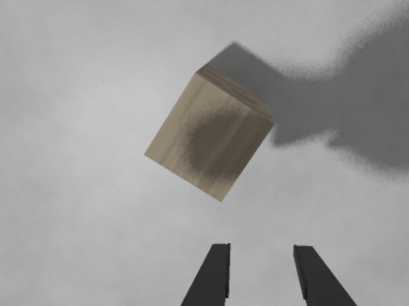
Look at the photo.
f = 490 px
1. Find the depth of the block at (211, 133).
19.8 cm
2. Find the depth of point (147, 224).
27.4 cm
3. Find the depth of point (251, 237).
27.1 cm
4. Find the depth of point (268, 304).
28.0 cm
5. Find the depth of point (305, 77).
24.8 cm
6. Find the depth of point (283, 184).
26.2 cm
